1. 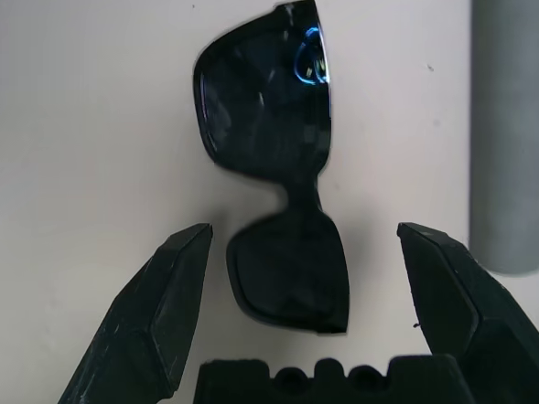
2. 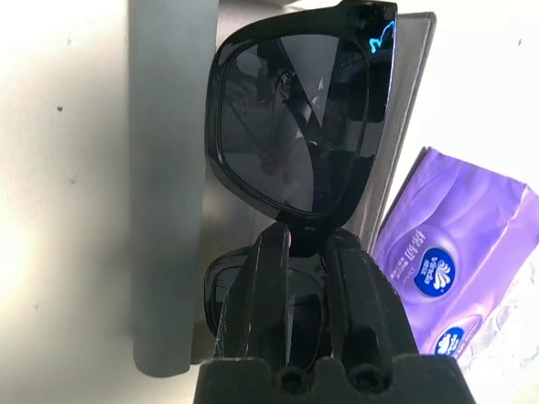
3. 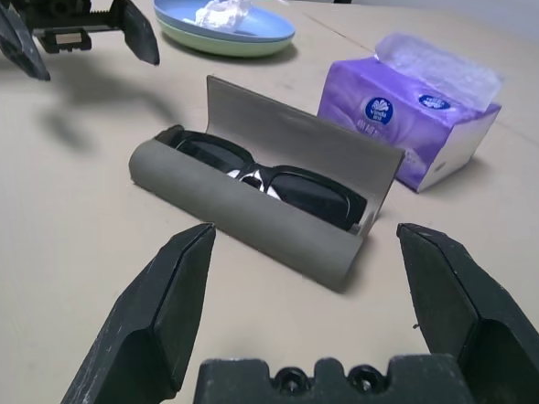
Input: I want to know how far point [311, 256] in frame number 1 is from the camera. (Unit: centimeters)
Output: About 16.7 centimetres.
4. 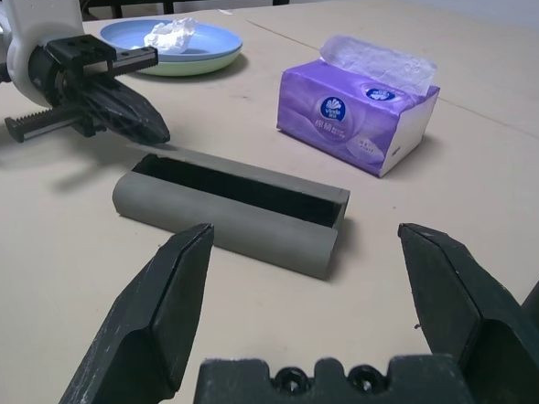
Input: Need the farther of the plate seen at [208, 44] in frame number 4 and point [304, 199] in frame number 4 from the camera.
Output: The plate seen at [208, 44] in frame number 4, by depth.
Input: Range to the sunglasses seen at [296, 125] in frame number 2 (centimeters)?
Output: Estimated at 10.9 centimetres.
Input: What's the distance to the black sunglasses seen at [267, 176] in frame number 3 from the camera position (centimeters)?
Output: 22.9 centimetres or so.
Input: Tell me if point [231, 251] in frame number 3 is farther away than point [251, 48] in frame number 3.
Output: no
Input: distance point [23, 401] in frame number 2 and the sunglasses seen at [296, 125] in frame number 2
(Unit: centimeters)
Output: Estimated: 16.0 centimetres.
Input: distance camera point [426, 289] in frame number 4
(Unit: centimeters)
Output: 10.4 centimetres or so.
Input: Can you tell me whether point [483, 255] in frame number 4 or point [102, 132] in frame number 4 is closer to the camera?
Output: point [483, 255] in frame number 4
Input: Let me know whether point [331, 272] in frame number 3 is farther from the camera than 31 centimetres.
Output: no
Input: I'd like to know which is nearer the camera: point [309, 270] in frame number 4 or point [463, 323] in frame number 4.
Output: Closer: point [463, 323] in frame number 4
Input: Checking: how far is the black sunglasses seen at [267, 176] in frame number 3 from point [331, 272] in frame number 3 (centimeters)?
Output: ~7.2 centimetres
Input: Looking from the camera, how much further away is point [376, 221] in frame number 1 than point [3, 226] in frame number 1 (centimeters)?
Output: The gap is 4.5 centimetres.
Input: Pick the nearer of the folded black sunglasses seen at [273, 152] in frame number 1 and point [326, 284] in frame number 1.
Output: That's the folded black sunglasses seen at [273, 152] in frame number 1.
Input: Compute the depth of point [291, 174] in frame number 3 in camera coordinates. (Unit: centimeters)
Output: The depth is 23.5 centimetres.
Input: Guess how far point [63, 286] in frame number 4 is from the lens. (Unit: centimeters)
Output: Approximately 20.0 centimetres.
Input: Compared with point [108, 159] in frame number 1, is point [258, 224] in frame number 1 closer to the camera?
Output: no
